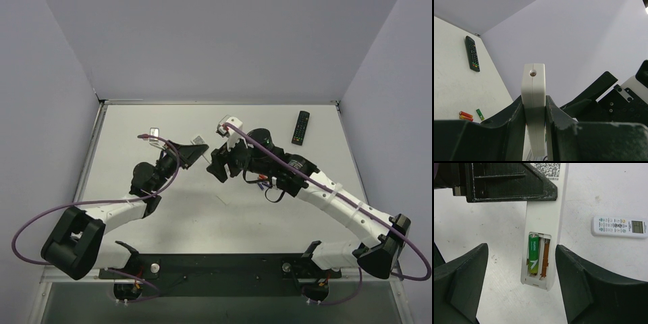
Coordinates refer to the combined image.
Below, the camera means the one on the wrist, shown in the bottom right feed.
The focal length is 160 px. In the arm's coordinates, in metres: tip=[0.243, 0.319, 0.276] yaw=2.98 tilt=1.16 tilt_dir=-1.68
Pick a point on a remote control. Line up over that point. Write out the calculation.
Remote control: pixel (546, 208)
Going straight down, the gripper lands at: (523, 251)
Error right in the picture ≈ 0.024 m
Error up in the picture ≈ 0.037 m
Picture right, in the arm's axes = (cos(yaw), sin(yaw)) = (cos(2.98), sin(2.98)) = (-0.987, 0.161)
Picture up, in the arm's axes = (-sin(yaw), cos(yaw)) = (-0.161, -0.987)
Move = error right · picture right + error up · picture up = 0.024 · (-0.987, 0.161) + 0.037 · (-0.161, -0.987) = (-0.030, -0.033) m
New position = tip + move = (0.243, 0.319) + (-0.030, -0.033) = (0.213, 0.286) m
Distance to move = √((-0.030)² + (-0.033)²) = 0.045 m
Lined up before the move (within 0.02 m)? 0.045 ≥ 0.02, so no
